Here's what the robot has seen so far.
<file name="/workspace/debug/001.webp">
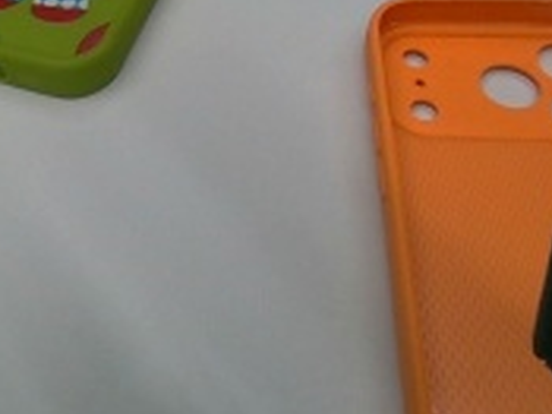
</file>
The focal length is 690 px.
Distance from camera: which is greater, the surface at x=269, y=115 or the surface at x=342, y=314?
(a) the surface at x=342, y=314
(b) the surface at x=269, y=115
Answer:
(b)
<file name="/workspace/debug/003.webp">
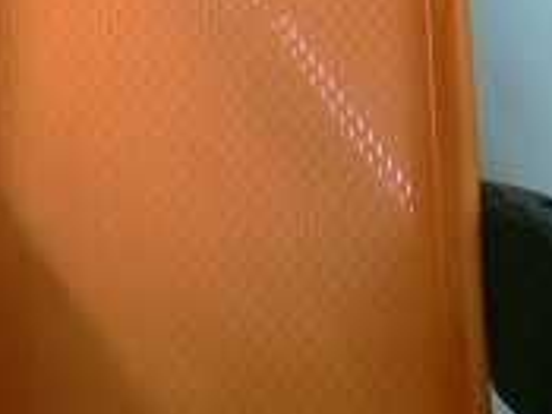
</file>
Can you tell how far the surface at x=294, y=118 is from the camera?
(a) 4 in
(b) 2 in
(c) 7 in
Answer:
(a)
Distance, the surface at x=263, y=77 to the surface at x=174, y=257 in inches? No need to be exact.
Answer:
1 in
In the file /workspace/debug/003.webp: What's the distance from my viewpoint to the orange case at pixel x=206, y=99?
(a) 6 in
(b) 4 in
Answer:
(b)
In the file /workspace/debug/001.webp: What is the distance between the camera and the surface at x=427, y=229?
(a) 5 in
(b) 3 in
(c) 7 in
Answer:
(c)
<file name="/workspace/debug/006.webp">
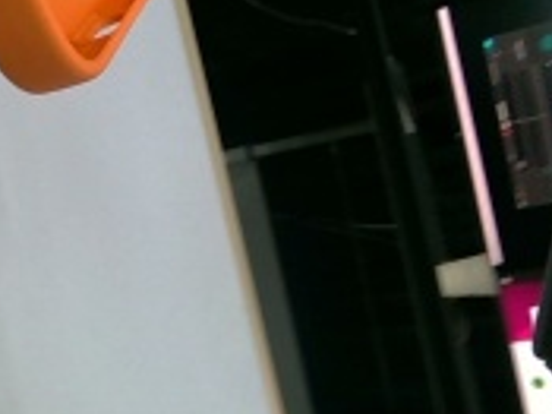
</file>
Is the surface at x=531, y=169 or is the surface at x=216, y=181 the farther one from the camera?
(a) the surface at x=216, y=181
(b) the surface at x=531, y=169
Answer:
(b)
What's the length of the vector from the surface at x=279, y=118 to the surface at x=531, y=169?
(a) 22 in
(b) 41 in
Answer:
(a)
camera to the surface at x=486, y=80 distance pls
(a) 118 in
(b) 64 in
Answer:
(b)
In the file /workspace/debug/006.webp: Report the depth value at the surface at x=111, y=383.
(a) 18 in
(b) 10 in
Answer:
(b)
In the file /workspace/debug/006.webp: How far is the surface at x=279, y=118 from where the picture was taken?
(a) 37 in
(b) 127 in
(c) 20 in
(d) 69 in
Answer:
(d)
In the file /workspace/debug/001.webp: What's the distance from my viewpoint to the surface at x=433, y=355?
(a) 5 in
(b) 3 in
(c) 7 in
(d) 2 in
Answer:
(c)
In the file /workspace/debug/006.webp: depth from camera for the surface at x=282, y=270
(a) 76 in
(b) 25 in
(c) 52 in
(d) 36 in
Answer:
(a)
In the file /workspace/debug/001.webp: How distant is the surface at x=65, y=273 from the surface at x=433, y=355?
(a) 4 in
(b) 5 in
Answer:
(a)
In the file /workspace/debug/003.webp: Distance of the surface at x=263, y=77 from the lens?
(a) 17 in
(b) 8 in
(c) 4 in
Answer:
(c)
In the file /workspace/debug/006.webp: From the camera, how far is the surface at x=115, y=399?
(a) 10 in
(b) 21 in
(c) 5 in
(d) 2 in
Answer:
(a)
